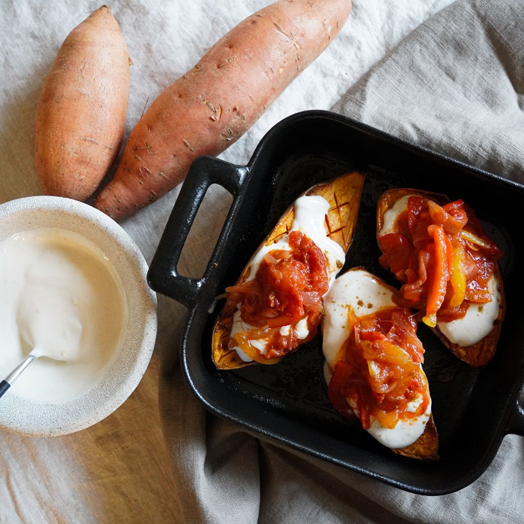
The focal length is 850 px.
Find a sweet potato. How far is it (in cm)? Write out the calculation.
Pixel: (335, 230)
Edges: (213, 361), (359, 173)
Apparent span = √((359 − 213)² + (361 − 173)²) = 238 px
Real span ≈ 16.1 cm
Depth = focal length × real span / apparent span = 850 × 16.1 / 238 = 57.5 cm
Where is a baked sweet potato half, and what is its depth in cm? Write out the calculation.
Pixel: (287, 278)
Edges: (228, 368), (357, 171)
Apparent span = √((357 − 228)² + (368 − 171)²) = 235 px
Real span ≈ 15.4 cm
Depth = focal length × real span / apparent span = 850 × 15.4 / 235 = 55.7 cm
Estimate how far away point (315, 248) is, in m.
0.560
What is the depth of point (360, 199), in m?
0.588
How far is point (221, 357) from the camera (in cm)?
56.8
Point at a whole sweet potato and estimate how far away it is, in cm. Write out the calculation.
Pixel: (82, 109)
Edges: (64, 195), (104, 5)
Apparent span = √((104 − 64)² + (195 − 5)²) = 194 px
Real span ≈ 12.6 cm
Depth = focal length × real span / apparent span = 850 × 12.6 / 194 = 55.2 cm
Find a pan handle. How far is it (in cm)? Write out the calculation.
Pixel: (183, 224)
Edges: (162, 293), (215, 158)
Apparent span = √((215 − 162)² + (293 − 158)²) = 145 px
Real span ≈ 8.8 cm
Depth = focal length × real span / apparent span = 850 × 8.8 / 145 = 51.6 cm
